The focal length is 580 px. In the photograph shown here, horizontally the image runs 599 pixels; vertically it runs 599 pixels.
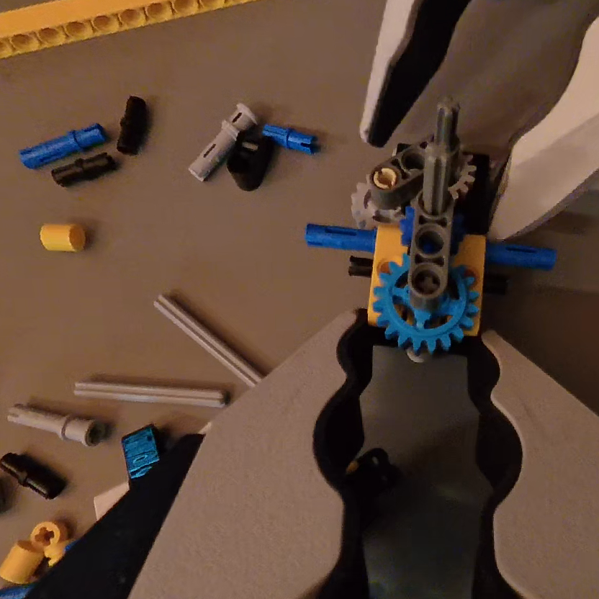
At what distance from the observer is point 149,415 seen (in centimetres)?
16.5

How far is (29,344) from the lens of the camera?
7.05 inches

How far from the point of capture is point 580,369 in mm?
140

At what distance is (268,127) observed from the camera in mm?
179

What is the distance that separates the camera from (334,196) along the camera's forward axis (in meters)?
0.17

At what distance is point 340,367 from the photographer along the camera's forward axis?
0.11 m
